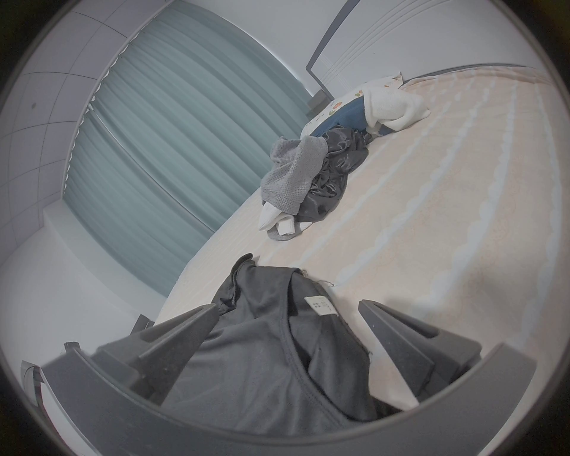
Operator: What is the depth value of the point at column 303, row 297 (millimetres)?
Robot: That's 157 mm.
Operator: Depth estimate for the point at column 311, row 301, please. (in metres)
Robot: I'd estimate 0.144 m.
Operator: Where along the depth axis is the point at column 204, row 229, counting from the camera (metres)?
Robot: Estimated at 1.607 m.
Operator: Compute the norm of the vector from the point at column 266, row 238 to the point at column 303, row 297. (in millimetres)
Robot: Just about 232 mm.
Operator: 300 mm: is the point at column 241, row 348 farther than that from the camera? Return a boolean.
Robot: false
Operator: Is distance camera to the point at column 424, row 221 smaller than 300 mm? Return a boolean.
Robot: true
